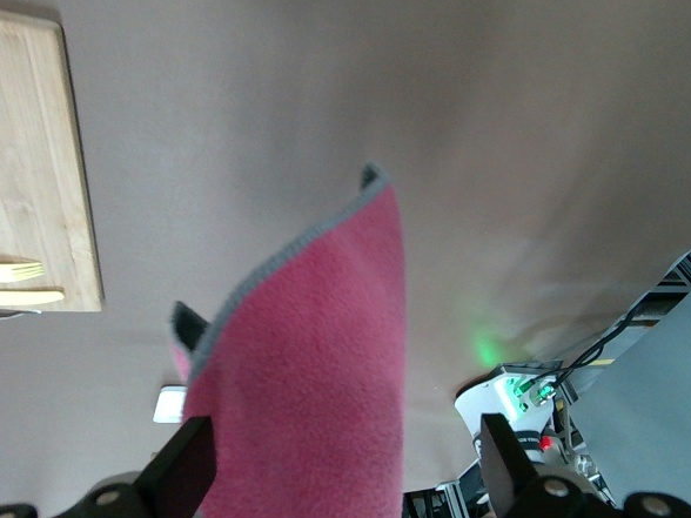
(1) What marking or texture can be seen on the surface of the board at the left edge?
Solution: Light wood grain
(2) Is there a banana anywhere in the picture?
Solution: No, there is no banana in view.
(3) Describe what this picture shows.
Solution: A pink cloth with a grey edge is held up in front of the camera above a grey surface, with a wooden board and cutlery on the left and robot equipment with a glowing green light on the right.
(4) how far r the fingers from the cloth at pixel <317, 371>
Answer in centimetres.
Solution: 2.1 centimetres
